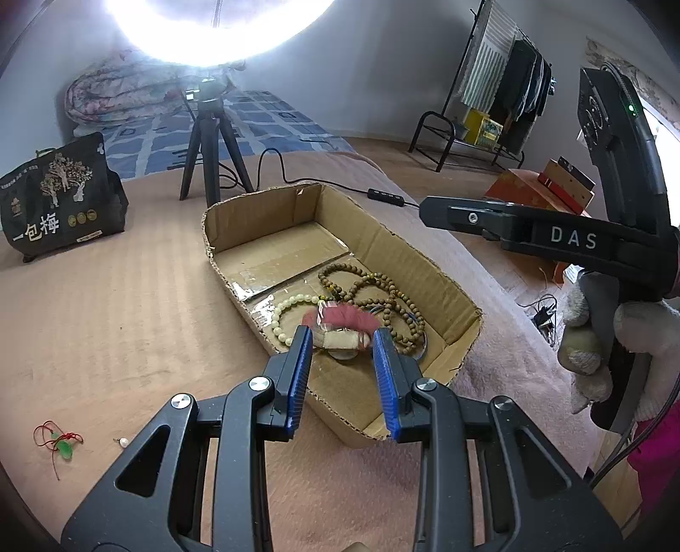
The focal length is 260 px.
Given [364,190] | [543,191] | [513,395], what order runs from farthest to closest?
[543,191] > [364,190] > [513,395]

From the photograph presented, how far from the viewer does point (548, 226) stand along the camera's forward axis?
0.081 meters

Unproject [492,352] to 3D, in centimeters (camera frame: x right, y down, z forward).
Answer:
(18.8, 10.3, 27.5)

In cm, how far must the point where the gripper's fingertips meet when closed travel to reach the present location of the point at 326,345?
9.4

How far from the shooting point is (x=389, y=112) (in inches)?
69.17

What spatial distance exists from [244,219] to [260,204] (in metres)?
0.026

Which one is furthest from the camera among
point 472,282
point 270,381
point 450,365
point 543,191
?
point 543,191

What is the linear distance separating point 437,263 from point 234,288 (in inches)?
11.20

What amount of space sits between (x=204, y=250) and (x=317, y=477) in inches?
10.67

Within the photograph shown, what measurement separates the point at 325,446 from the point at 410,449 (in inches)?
2.94

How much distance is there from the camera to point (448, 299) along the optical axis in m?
0.254

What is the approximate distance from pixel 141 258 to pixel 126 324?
94mm

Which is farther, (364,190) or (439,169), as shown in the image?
(439,169)

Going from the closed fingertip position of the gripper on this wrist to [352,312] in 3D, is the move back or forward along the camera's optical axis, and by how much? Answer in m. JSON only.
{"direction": "forward", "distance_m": 0.066}

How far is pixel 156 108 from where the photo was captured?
0.666m

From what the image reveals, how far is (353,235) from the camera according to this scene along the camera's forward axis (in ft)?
1.061

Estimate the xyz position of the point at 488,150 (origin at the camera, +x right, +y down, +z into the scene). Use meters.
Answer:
(1.307, -1.053, 1.885)

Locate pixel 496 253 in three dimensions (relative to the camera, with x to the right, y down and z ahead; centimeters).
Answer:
(75.0, -7.6, 111.0)

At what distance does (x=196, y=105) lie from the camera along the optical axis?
228 mm

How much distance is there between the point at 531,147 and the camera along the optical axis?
2122 mm

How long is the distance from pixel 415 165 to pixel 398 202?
4.495ft

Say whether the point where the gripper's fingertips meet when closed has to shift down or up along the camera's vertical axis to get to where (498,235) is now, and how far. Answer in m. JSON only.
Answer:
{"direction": "up", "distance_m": 0.050}

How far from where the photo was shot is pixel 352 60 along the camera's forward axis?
1.319 metres

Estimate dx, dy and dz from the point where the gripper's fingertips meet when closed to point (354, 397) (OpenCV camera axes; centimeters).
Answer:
(1.2, 7.4, 7.3)

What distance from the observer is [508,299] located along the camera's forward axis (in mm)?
362

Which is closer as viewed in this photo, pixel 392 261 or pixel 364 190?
pixel 392 261

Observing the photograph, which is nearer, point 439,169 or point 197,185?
point 197,185
